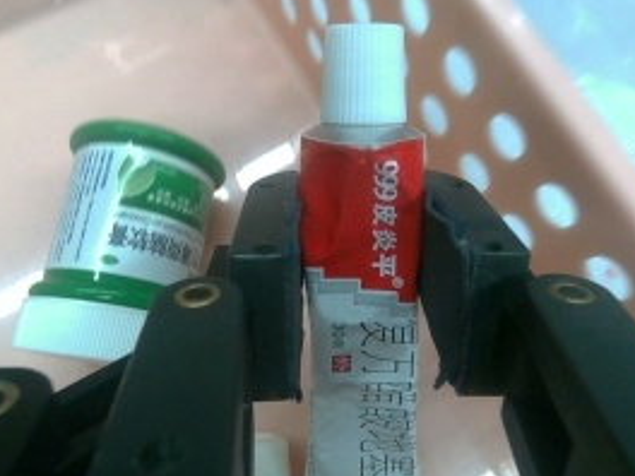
<question>Which of the point at column 217, row 111 and the point at column 87, row 133 is the camera farther from?
A) the point at column 217, row 111
B) the point at column 87, row 133</question>
<answer>A)</answer>
<question>Which of the small white jar located at column 126, row 244 and the point at column 354, row 85 is the camera farther from?
A) the point at column 354, row 85
B) the small white jar located at column 126, row 244</question>
<answer>B)</answer>
<question>Which of the point at column 90, row 289 and the point at column 111, row 18 is the camera farther from?
A) the point at column 111, row 18
B) the point at column 90, row 289</question>
<answer>A)</answer>
<question>Which of the point at column 450, row 424 and the point at column 624, row 106 is the camera farther from?
A) the point at column 450, row 424
B) the point at column 624, row 106</question>
<answer>B)</answer>
<question>Let me check the distance from the point at column 624, row 106 to the small white jar located at column 126, row 244.
A) 47.6 inches
B) 12.5 inches
C) 6.4 inches
D) 24.4 inches</question>
<answer>C)</answer>
